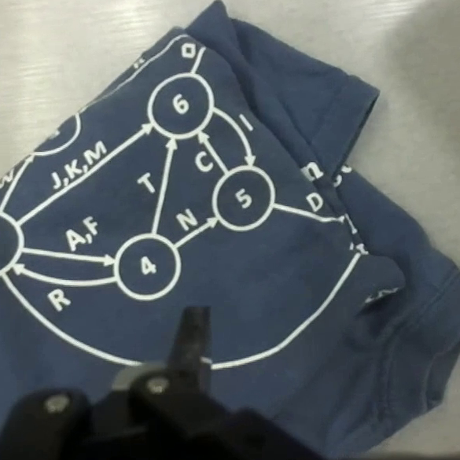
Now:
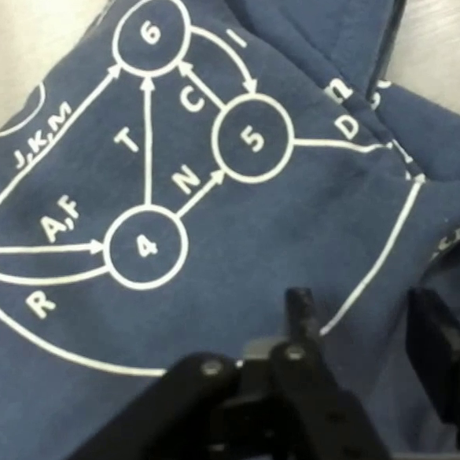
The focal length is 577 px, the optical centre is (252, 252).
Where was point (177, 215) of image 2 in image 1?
[175, 246]
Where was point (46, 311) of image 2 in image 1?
[62, 306]
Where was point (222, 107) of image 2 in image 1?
[226, 172]
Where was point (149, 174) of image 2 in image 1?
[159, 211]
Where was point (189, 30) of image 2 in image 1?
[212, 110]
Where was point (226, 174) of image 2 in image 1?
[218, 221]
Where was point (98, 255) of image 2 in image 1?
[109, 267]
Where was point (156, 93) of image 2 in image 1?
[177, 152]
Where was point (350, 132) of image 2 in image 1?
[316, 206]
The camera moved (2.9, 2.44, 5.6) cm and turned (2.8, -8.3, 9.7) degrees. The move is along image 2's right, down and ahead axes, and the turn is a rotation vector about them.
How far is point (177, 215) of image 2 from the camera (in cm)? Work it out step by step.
Match in image 1: (175, 246)
Lens distortion: small
With the camera's turn undone = (175, 246) rotated by (-2.8, 8.3, -9.7) degrees = (261, 280)
Disparity in x = 261 - 177 = 84 px
Pixels from centre = 261 - 252 = 9 px
Depth = (focal length * move right - pixels from centre * move ahead) / disparity = (577 * 2.9 - 9 * 5.6) / 84 = (1673.3 - 50.4) / 84 = 1622.9 / 84 = 19.3 cm
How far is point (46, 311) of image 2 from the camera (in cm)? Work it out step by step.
Match in image 1: (62, 306)
Lens distortion: small
With the camera's turn undone = (62, 306) rotated by (-2.8, 8.3, -9.7) degrees = (163, 356)
Disparity in x = 163 - 46 = 117 px
Pixels from centre = 163 - 252 = -89 px
Depth = (focal length * move right - pixels from centre * move ahead) / disparity = (577 * 2.9 - (-89) * 5.6) / 117 = (1673.3 - (-498.4)) / 117 = 2171.7 / 117 = 18.6 cm
